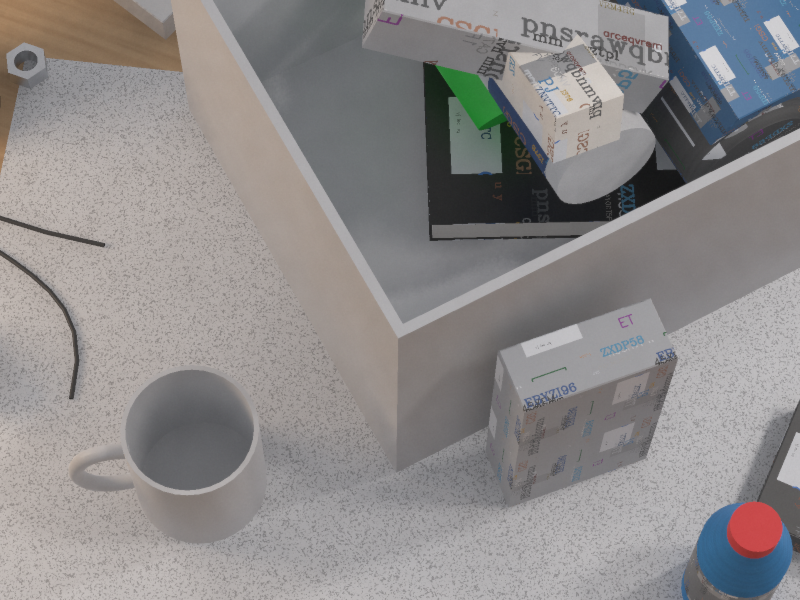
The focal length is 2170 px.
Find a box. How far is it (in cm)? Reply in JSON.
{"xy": [578, 401], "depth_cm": 124.1}
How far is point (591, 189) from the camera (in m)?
1.349
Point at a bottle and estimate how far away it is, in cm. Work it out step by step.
Pixel: (738, 555)
Edge pixels: (693, 551), (791, 551)
Span in pixels = 791 - 693 = 98 px
Real span: about 5.7 cm
Distance from the camera = focal length * real span / span in pixels = 2170 * 5.7 / 98 = 126.2 cm
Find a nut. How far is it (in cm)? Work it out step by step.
Pixel: (23, 56)
Edge pixels: (24, 43), (29, 88)
Span in pixels = sqrt((29 - 24)^2 + (88 - 43)^2) = 45 px
Real span: about 3.2 cm
Distance from the camera = focal length * real span / span in pixels = 2170 * 3.2 / 45 = 154.3 cm
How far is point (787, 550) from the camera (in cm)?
127.0
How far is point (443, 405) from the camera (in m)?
1.321
